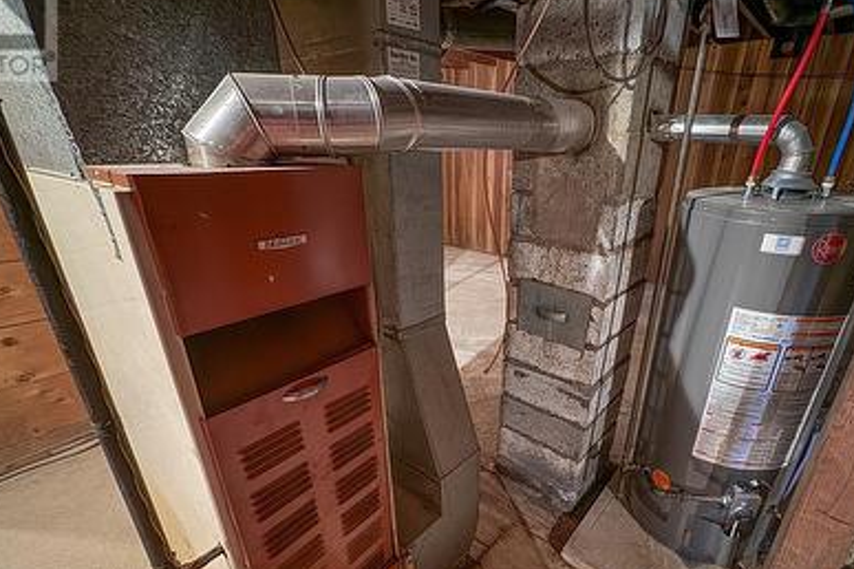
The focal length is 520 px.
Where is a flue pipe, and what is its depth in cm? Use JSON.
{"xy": [374, 117], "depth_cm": 105.5}
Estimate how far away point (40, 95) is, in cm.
94.7
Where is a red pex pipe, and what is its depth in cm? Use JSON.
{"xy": [788, 93], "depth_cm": 133.9}
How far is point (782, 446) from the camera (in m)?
1.536
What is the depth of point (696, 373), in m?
1.549
